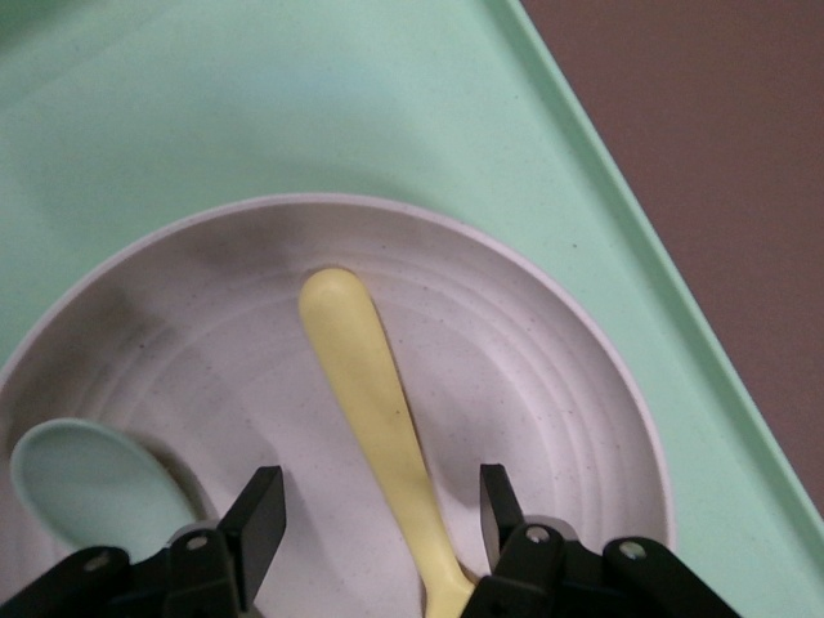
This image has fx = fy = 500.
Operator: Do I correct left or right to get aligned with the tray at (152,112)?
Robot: Left.
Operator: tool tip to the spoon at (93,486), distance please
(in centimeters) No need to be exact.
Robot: 9 centimeters.
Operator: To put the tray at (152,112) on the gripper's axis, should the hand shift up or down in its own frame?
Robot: Up.
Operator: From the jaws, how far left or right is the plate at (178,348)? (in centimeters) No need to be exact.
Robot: Left: 6 centimeters.
